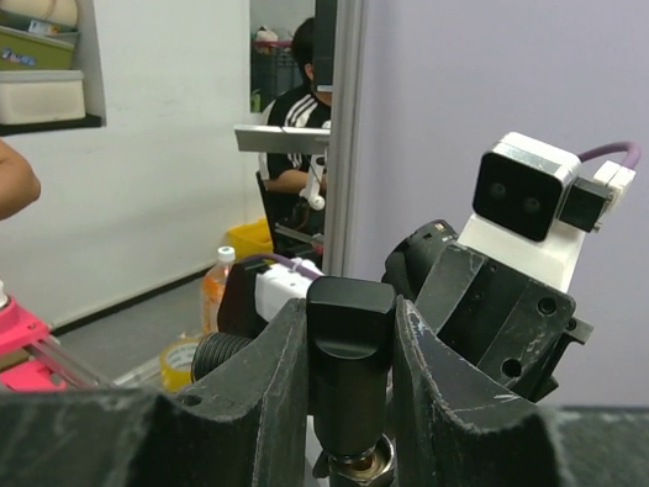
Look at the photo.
**How far does point (566,308) lie from the point of view of this shot?
A. 20.2 cm B. 41.8 cm C. 9.8 cm**
A

**Please tell me the depth of point (56,318) as seen from the camera.
A. 153.0 cm B. 524.2 cm C. 230.7 cm D. 347.7 cm**
C

**How far do you reckon point (280,350) is from point (124,259)?
A. 259.4 cm B. 394.1 cm**
A

**How far from the camera would you say point (0,143) is?
A. 176.2 cm B. 92.5 cm**
B

